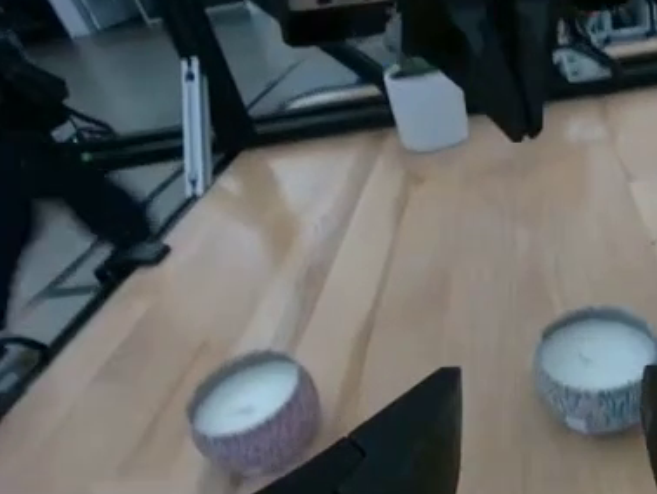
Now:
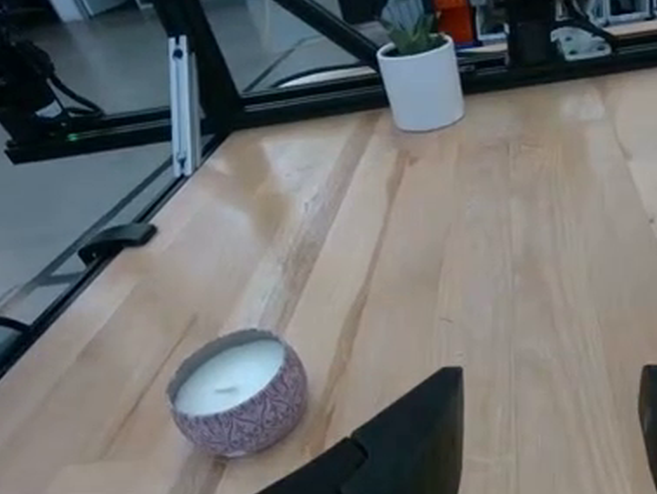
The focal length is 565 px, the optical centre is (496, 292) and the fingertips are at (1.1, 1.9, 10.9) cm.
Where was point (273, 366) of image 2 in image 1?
[287, 386]
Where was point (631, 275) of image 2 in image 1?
[633, 295]
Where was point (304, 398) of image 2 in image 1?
[317, 418]
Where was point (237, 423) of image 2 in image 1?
[253, 442]
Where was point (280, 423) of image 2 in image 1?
[295, 442]
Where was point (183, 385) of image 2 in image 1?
[200, 405]
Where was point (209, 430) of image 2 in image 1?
[227, 449]
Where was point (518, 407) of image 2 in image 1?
[523, 423]
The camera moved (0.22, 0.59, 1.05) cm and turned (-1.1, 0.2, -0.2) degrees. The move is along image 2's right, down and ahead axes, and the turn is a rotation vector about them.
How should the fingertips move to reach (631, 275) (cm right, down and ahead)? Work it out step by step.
Same point in image 1: (633, 295)
Lens distortion: small
Corrected for the turn = (633, 295) rotated by (1.1, -0.2, 0.2) degrees = (631, 285)
Parallax in y = 285 - 275 = 10 px
Pixels from centre = 285 - 292 = -7 px
Depth = (focal length * move down - pixels from centre * move ahead) / parallax = (565 * 0.59 - (-7) * 1.05) / 10 = (333.35 - (-7.35)) / 10 = 340.7 / 10 = 34.1 cm
Right of the camera = (x - centre x) * depth / focal length = (631 - 496) * 34.1 / 565 = 8.1 cm
Down from the camera = (y - centre y) * depth / focal length = (275 - 292) * 34.1 / 565 = -1.0 cm
Offset = (right, down, depth) - fingertips = (8.1, -1.0, 34.1) - (1.1, 1.9, 10.9) = (7.0, -2.9, 23.2) cm
Between the fingers? no
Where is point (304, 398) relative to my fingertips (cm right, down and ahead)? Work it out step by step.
Same point in image 1: (317, 418)
Lens distortion: small
Corrected for the turn = (317, 418) rotated by (1.1, -0.2, 0.2) degrees = (315, 406)
Parallax in x = 315 - 304 = 11 px
Pixels from centre = 315 - 496 = -181 px
Depth = (focal length * move right - pixels from centre * move ahead) / parallax = (565 * 0.22 - (-181) * 1.05) / 11 = (124.3 - (-190.05)) / 11 = 314.35 / 11 = 28.6 cm
Right of the camera = (x - centre x) * depth / focal length = (304 - 496) * 28.6 / 565 = -9.7 cm
Down from the camera = (y - centre y) * depth / focal length = (398 - 292) * 28.6 / 565 = 5.4 cm
Offset = (right, down, depth) - fingertips = (-9.7, 5.4, 28.6) - (1.1, 1.9, 10.9) = (-10.8, 3.5, 17.7) cm
Between the fingers? no
